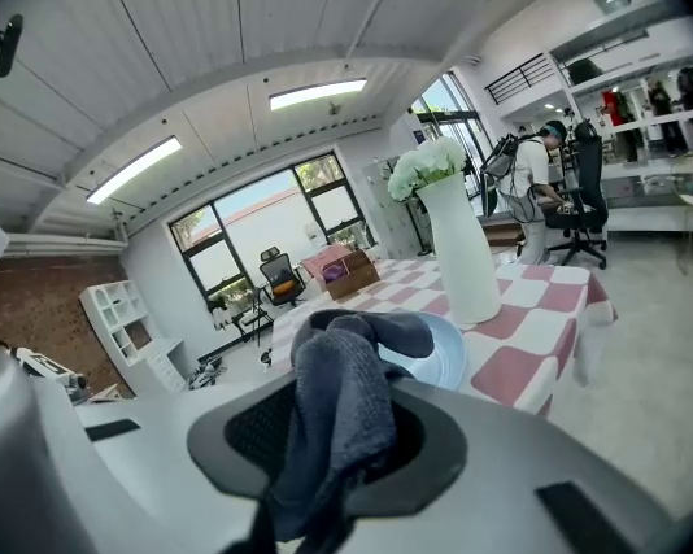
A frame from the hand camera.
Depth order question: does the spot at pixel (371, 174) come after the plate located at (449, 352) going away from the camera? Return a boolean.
true
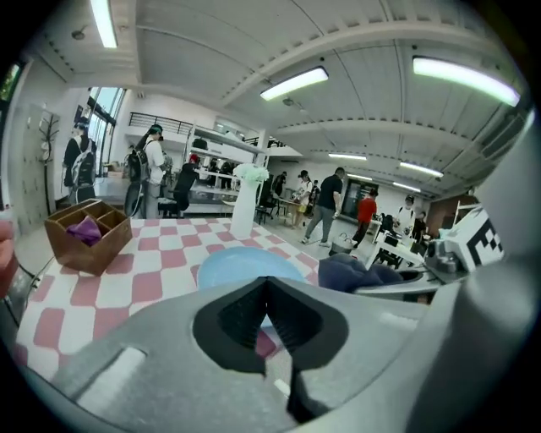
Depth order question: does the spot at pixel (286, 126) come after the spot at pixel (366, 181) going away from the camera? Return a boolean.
false
